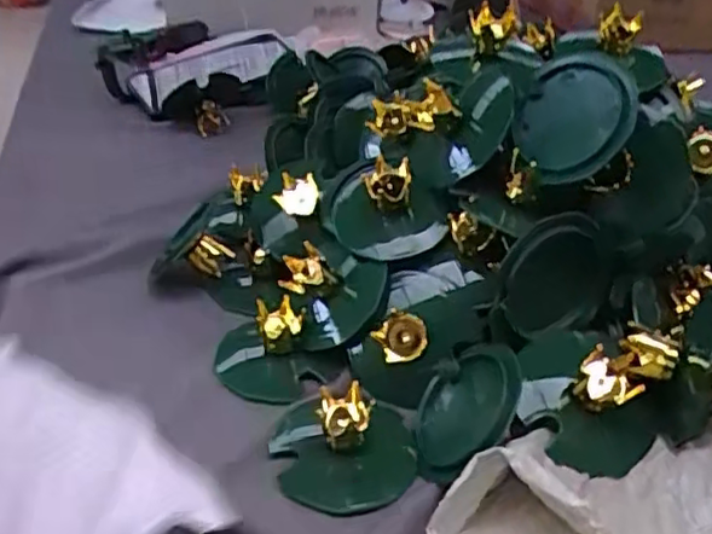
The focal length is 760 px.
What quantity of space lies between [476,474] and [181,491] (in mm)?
148

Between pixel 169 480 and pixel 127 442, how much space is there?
19mm

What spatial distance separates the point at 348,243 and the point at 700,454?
0.763 ft

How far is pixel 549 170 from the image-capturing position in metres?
0.408

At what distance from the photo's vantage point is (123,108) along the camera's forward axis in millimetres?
840

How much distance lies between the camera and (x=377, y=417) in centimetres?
43.9

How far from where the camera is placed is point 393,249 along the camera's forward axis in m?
0.482

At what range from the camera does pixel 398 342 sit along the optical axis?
42.2cm

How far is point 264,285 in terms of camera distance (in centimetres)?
50.5

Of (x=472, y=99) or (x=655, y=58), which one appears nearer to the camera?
(x=472, y=99)

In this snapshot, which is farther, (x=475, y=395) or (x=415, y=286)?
(x=415, y=286)

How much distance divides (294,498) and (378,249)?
0.172 meters

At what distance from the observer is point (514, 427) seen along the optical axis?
0.359 m

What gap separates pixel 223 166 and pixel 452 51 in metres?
0.384

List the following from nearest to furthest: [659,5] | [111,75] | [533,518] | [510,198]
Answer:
[533,518]
[510,198]
[111,75]
[659,5]

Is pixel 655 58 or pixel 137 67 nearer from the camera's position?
pixel 655 58

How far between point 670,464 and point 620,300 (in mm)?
104

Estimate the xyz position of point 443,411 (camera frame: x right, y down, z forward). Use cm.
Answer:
(4.7, 7.8, 41.3)

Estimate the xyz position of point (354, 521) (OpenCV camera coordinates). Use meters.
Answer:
(-0.001, 0.122, 0.366)

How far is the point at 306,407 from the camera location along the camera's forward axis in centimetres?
42.7

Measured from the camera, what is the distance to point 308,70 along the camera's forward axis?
0.736 metres

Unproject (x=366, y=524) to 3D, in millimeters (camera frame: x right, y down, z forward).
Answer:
(5, 122, 361)

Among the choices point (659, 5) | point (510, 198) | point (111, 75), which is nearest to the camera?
point (510, 198)
